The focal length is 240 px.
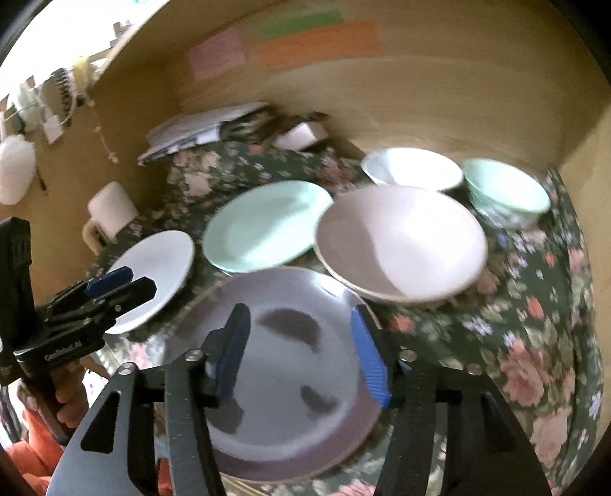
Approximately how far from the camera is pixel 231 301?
22.7 centimetres

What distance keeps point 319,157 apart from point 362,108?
11.7 centimetres

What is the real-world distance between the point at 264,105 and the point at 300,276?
31.1 cm

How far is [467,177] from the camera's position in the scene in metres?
0.236

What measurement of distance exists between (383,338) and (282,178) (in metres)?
0.316

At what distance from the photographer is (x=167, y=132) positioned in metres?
0.388

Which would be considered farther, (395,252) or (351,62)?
(351,62)

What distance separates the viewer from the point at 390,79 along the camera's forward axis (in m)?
0.263

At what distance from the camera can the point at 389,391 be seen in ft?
0.196

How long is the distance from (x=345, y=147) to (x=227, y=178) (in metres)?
0.210

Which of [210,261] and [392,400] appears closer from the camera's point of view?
[392,400]

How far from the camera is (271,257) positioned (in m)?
0.273

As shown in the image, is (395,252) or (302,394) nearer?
(302,394)

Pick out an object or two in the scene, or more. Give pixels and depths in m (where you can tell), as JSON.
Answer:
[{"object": "mauve plate", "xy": [283, 374], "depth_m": 0.170}, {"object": "white bowl", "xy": [412, 167], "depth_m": 0.326}, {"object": "mint bowl", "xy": [504, 190]}, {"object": "pink bowl", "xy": [401, 240], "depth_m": 0.237}]

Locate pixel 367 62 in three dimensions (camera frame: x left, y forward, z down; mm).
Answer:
(-102, 256, -283)

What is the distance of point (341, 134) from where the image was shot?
1.214ft

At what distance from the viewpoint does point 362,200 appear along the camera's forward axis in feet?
0.804

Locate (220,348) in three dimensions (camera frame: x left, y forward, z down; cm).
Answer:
(2.9, 7.9, 3.6)
